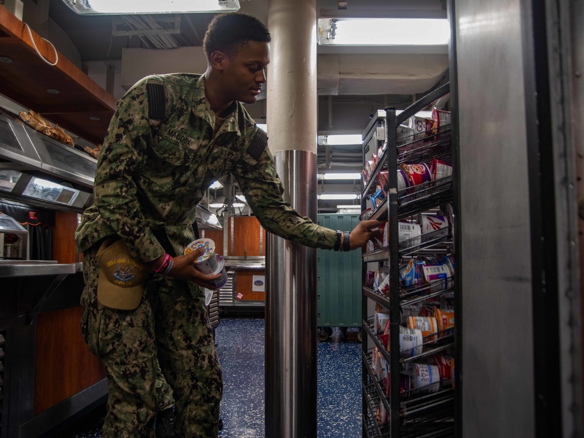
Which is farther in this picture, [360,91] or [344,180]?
[344,180]

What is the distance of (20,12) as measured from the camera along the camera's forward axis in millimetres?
2537

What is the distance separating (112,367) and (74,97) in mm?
2962

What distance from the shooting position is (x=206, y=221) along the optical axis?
5.38m

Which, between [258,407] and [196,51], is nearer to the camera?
[258,407]

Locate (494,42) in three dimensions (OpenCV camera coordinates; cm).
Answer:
(41, -35, 75)

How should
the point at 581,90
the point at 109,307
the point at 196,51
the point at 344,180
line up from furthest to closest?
1. the point at 344,180
2. the point at 196,51
3. the point at 109,307
4. the point at 581,90

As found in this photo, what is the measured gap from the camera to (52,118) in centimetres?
384

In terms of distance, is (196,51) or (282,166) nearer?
(282,166)

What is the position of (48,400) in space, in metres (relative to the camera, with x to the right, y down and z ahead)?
(-1.38, 1.03, 2.19)

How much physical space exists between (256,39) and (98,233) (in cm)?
89

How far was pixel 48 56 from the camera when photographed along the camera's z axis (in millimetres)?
2677

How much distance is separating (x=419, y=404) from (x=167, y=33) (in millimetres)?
3655

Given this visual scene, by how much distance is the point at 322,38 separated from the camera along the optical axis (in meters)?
2.82

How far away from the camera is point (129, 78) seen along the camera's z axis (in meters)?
3.77

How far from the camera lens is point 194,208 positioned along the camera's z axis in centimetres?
159

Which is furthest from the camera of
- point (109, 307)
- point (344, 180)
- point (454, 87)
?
point (344, 180)

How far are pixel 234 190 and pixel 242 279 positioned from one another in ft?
5.78

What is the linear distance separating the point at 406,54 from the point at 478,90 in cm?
343

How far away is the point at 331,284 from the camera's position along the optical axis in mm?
5102

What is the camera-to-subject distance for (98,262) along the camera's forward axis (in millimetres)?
1245

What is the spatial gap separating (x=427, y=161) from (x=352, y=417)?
178 centimetres

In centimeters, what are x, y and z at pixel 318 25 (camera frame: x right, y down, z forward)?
(19, -137, 270)
